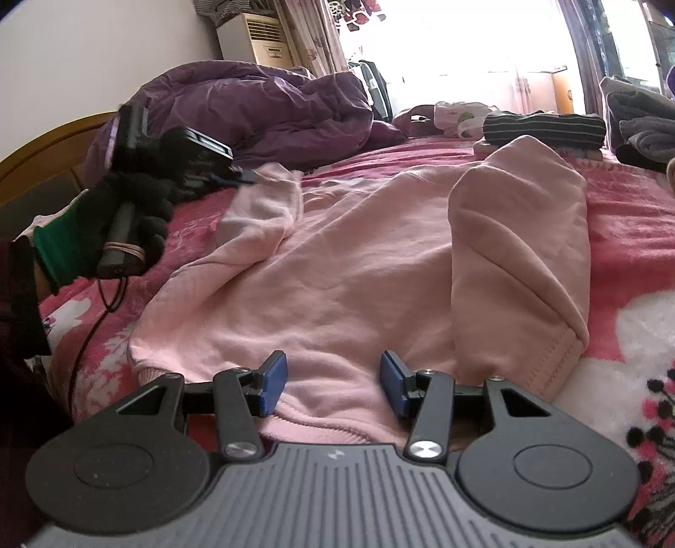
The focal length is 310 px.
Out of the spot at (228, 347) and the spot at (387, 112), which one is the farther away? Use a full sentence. Measured from the camera, the farther of the spot at (228, 347) and the spot at (387, 112) is the spot at (387, 112).
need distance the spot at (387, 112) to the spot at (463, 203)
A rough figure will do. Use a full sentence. As the crow flies, the spot at (387, 112) to the spot at (463, 203) is 2981 mm.
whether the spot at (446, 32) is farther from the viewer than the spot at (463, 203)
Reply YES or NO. YES
